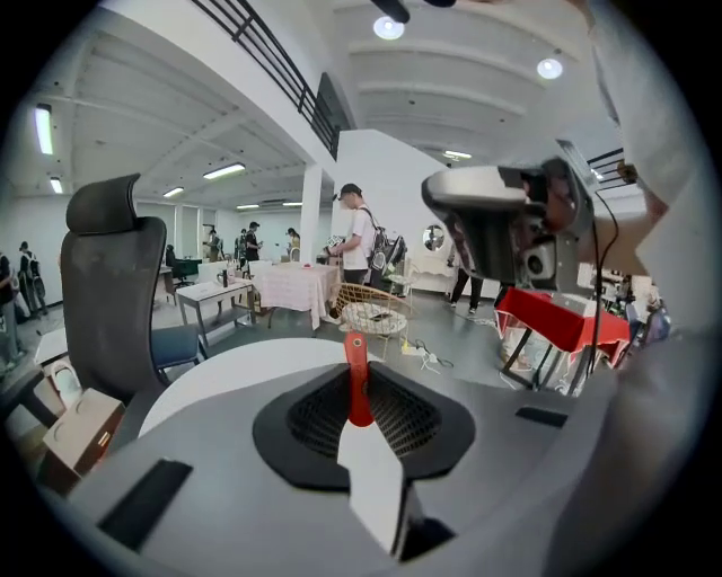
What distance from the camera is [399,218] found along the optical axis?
3.286m

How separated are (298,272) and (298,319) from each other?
32.16 inches

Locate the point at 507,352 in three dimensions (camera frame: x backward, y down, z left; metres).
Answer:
(-1.172, 0.606, -1.312)

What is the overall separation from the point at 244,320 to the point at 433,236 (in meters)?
3.541

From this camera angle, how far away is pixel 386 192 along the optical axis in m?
3.216

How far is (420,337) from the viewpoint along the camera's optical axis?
1691 mm

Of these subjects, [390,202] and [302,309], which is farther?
[390,202]

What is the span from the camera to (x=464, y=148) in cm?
513.4

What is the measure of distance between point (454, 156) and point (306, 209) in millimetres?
7180

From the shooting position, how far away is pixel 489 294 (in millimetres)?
3104

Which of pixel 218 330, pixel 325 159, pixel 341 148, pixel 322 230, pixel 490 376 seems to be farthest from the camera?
pixel 322 230

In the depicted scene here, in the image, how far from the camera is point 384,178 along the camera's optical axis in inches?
124.55

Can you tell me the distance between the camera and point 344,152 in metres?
3.132

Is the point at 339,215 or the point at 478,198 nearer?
the point at 478,198

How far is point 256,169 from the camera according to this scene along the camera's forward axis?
2.814m

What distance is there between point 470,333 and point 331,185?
12.934ft

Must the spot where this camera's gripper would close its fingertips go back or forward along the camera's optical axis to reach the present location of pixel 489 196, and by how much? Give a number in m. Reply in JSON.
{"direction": "back", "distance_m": 0.024}

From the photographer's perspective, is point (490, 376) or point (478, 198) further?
point (490, 376)

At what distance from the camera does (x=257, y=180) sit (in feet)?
11.170

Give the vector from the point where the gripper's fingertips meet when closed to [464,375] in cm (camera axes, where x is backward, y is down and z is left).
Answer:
(-99.8, 66.2, -80.7)

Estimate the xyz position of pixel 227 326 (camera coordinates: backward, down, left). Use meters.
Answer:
(-1.573, 0.465, 1.458)

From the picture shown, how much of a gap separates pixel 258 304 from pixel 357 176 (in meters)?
3.078

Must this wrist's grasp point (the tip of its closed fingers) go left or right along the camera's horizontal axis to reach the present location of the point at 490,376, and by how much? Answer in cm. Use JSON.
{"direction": "right", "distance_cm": 102.7}

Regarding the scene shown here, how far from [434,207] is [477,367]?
1614 mm

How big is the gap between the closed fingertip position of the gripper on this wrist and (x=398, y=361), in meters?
1.372

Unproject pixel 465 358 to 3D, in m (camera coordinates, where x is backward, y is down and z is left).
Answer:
(-1.314, 0.674, -0.951)

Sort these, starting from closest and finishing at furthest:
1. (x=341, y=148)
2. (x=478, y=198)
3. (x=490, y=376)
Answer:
(x=478, y=198)
(x=490, y=376)
(x=341, y=148)
